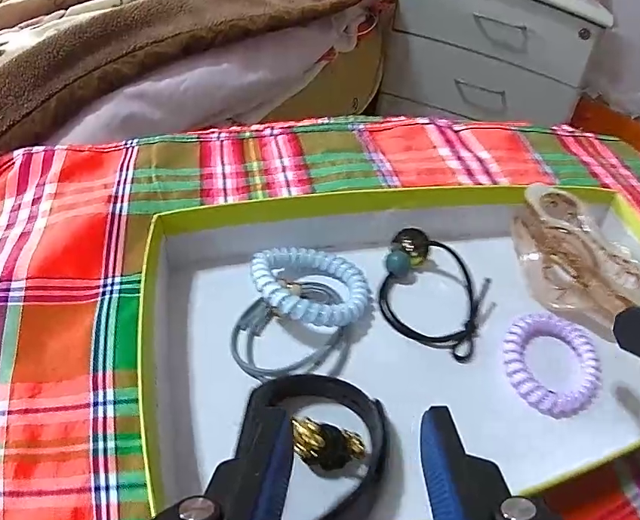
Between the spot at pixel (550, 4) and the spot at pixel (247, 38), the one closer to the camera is the spot at pixel (247, 38).
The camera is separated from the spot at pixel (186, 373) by 0.180 metres.
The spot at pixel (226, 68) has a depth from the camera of 0.494 metres.
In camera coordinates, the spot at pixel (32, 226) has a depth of 0.230 metres.
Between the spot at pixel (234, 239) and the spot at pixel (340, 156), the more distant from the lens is the spot at pixel (340, 156).
